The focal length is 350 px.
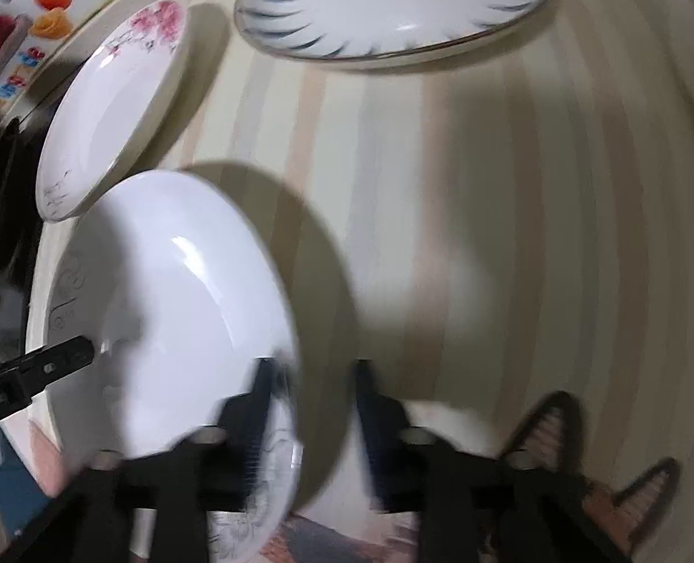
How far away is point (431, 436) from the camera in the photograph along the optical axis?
80 millimetres

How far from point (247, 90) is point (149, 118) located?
0.199 feet

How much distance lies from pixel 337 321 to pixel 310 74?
0.12m

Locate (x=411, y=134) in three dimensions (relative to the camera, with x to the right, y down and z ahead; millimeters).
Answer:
(27, -60, 134)

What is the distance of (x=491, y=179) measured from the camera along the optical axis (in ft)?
0.40

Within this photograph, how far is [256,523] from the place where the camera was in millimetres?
110

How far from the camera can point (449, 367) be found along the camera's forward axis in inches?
4.68

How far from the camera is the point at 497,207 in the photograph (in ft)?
0.39

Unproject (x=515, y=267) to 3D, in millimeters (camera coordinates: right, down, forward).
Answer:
(60, -5, 115)

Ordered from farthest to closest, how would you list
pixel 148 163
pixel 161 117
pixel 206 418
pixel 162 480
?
pixel 148 163
pixel 161 117
pixel 206 418
pixel 162 480

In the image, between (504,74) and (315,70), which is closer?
(504,74)

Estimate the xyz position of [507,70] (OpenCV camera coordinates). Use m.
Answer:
(0.072, -0.090, 0.121)

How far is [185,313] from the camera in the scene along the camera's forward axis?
0.16m

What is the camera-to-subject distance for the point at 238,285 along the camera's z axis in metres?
0.14

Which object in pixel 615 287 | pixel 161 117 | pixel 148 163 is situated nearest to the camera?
pixel 615 287

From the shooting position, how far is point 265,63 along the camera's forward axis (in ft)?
0.55

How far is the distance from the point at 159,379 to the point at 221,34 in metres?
0.23

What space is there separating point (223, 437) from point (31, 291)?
349 millimetres

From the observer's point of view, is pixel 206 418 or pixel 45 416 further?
pixel 45 416

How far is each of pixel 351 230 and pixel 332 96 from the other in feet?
0.22

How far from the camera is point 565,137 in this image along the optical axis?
0.11 meters

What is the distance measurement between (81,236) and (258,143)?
126mm
